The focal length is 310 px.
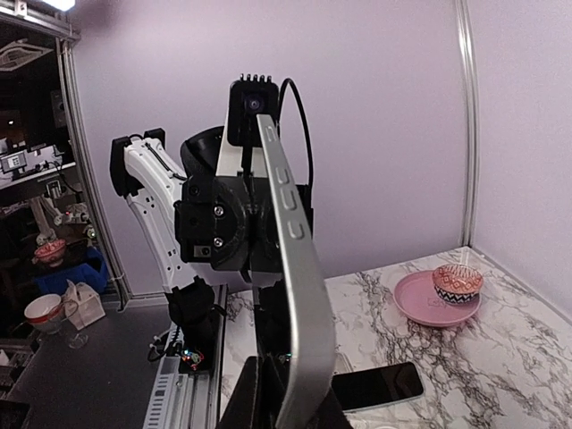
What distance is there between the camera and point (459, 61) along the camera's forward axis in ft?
2.274

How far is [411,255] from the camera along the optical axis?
2.810ft

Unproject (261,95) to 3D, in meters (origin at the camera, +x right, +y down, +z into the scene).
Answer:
(-0.013, -0.085, 0.213)

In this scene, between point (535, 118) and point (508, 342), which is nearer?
point (508, 342)

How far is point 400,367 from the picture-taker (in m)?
0.439

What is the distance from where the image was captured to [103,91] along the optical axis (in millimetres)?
621

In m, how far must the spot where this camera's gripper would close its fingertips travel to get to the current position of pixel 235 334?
0.566

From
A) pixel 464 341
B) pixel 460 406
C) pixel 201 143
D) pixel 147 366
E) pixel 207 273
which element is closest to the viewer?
pixel 201 143

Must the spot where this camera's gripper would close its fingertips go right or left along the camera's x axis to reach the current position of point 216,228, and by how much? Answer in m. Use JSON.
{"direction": "left", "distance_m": 0.043}

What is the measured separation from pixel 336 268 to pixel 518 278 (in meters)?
0.506

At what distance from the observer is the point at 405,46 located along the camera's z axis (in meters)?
0.670

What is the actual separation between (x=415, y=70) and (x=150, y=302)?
931mm

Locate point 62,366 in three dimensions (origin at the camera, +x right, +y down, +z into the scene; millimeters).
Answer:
(-486, 346, 513)

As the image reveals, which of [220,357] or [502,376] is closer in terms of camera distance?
[502,376]

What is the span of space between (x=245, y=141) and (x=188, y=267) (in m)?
0.374

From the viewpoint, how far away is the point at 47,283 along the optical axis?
0.716 metres

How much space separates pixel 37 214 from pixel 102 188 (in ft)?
1.546

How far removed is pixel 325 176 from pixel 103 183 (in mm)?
562

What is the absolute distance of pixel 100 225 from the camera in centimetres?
71.0

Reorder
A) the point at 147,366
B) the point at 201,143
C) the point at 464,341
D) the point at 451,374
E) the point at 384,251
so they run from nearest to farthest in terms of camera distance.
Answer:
the point at 201,143 → the point at 451,374 → the point at 464,341 → the point at 147,366 → the point at 384,251

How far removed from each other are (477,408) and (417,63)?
77.7 cm

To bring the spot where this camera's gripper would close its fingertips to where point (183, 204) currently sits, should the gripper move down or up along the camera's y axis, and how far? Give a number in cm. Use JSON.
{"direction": "up", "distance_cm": 5.8}

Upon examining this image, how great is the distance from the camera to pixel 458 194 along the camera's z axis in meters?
0.817

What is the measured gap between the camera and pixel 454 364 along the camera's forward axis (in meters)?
0.432

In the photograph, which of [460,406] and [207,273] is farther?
[207,273]

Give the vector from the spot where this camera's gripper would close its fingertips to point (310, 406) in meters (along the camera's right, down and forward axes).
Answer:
(0.005, -0.012, -0.039)

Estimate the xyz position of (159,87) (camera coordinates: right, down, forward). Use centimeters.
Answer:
(-27.6, -29.0, 63.9)
